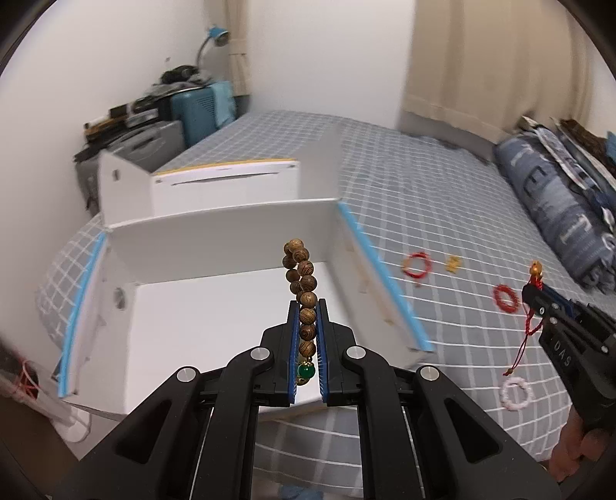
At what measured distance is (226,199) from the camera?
19.34 inches

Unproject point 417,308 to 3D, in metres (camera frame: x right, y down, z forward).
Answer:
(0.174, 0.088, 0.334)

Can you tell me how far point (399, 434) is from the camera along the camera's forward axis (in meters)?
0.04

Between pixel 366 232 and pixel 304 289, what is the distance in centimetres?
38.6

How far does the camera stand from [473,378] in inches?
9.44

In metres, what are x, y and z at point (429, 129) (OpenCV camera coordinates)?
(0.652, -0.652, 1.009)

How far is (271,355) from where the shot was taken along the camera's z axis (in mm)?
74

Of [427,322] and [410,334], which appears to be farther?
[427,322]

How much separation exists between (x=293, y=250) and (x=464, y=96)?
1.20 meters

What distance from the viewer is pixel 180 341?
267 mm

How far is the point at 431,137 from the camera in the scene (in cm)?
102.7

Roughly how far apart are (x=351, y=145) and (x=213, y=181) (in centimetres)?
65.5

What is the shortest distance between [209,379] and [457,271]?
0.48m

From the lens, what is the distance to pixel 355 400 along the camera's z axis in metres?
0.06

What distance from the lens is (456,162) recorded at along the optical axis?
893 millimetres

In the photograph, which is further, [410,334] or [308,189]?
[308,189]

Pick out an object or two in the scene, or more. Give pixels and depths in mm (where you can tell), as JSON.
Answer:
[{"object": "wooden bead bracelet", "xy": [302, 287]}, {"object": "pale pink ring", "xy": [516, 394]}, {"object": "open white box", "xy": [216, 246], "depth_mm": 316}]

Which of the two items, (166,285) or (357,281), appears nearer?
(357,281)
